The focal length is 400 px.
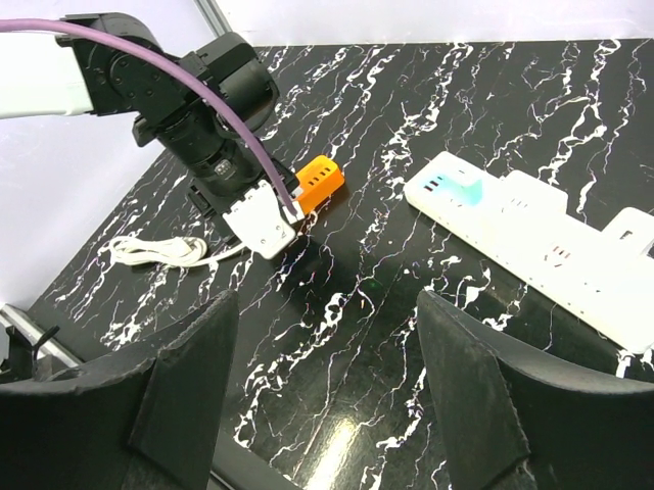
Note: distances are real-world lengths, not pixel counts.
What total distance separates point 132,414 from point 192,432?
34mm

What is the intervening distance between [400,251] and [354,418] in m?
0.202

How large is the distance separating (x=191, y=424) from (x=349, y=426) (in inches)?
13.35

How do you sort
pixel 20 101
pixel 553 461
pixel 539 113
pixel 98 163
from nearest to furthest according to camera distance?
1. pixel 553 461
2. pixel 20 101
3. pixel 539 113
4. pixel 98 163

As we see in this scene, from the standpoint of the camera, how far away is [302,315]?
495 mm

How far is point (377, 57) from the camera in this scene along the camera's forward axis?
0.742m

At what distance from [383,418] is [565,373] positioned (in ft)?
1.168

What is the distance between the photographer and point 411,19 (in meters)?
0.700

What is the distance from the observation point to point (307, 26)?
82.2cm

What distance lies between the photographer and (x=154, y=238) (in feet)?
2.232

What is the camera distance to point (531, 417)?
0.065 metres

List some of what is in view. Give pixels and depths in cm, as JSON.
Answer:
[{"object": "white power strip", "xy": [531, 230], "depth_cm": 36.1}, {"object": "worktop", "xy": [409, 103], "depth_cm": 64.2}]

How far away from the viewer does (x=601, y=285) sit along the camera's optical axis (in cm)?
36.2

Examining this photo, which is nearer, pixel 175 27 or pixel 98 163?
pixel 98 163

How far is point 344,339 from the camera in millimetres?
459

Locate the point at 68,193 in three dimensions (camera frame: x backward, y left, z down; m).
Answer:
(-0.760, 0.503, -0.108)

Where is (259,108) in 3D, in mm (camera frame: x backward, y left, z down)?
(-380, 69, -134)

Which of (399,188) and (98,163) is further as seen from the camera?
(98,163)
